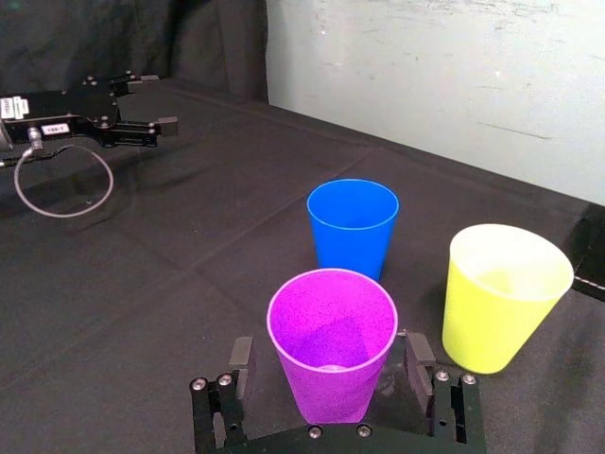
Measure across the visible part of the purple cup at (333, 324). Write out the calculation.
Actual span ~ 7.9 cm
Opposite edges: (312, 270), (366, 408)
Span in the image = sqrt((366 - 312)**2 + (408 - 270)**2) = 148 px
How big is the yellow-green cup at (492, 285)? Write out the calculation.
Actual span ~ 9.1 cm
Opposite edges: (444, 345), (535, 234)
Span in the image = sqrt((535 - 444)**2 + (345 - 234)**2) = 144 px
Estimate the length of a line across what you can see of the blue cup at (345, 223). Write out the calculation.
Actual span ~ 5.6 cm
Opposite edges: (310, 216), (390, 234)
Span in the image = sqrt((390 - 310)**2 + (234 - 216)**2) = 82 px
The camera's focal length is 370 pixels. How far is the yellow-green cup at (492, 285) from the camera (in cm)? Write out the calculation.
Distance = focal length * actual span / span in the image = 370 * 9.1 / 144 = 23.4 cm
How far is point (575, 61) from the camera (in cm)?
54.3
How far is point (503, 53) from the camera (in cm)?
60.4
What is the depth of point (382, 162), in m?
0.477
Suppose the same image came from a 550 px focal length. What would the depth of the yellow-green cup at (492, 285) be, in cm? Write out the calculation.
Distance = focal length * actual span / span in the image = 550 * 9.1 / 144 = 34.8 cm
